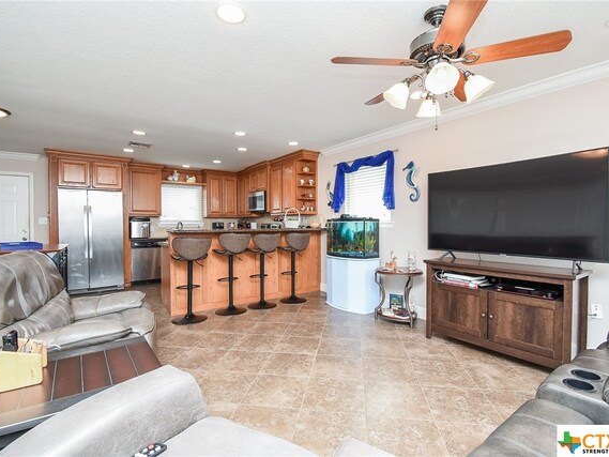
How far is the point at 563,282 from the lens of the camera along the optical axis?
83.7 inches

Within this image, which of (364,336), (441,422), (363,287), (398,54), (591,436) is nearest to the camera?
(591,436)

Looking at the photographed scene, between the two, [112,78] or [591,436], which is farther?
[112,78]

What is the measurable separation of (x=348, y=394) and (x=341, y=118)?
9.31 feet

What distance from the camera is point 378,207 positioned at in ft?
14.0

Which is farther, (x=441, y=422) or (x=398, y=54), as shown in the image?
(x=398, y=54)

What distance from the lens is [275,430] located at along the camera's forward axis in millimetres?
1709

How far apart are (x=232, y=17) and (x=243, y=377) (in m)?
2.43

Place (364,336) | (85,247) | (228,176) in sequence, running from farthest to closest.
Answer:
(228,176), (85,247), (364,336)

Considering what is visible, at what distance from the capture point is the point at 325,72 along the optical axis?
2404mm

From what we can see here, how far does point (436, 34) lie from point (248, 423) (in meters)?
2.42

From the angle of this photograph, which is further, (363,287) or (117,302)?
(363,287)

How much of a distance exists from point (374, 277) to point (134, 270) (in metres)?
4.52

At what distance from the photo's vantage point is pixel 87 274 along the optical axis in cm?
517

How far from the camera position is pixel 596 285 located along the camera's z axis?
2368 millimetres

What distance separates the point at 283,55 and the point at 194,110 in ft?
4.97

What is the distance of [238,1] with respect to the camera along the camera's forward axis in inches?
64.5

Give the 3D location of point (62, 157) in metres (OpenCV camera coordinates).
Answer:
(-3.97, -1.16, 5.00)

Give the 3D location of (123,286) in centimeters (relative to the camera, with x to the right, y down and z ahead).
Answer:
(-329, 105, 551)

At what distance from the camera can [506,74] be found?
2.46 m

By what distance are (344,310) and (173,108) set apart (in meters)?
3.16

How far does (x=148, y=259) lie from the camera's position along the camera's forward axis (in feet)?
19.3

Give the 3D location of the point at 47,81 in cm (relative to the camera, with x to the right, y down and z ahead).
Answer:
(-216, -124, 256)
